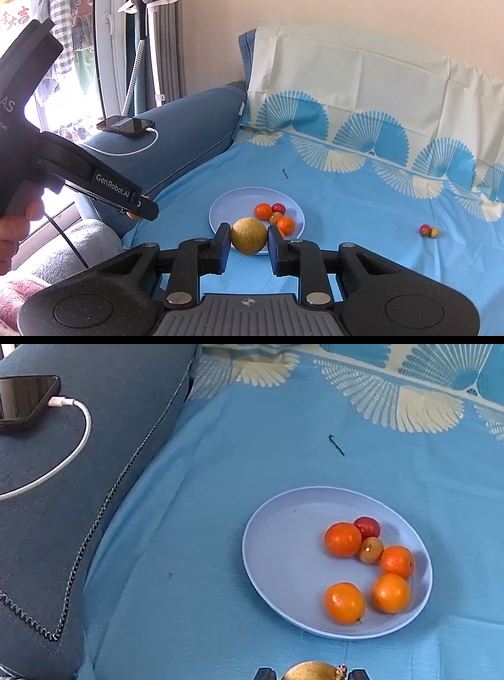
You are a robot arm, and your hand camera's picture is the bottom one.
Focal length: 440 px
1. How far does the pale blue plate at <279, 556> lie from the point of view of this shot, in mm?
446 millimetres
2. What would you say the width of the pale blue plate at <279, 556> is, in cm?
19.6 centimetres
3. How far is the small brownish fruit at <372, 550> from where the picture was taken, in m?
0.452 metres
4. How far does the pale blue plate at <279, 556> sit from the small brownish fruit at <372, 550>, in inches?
3.7 inches
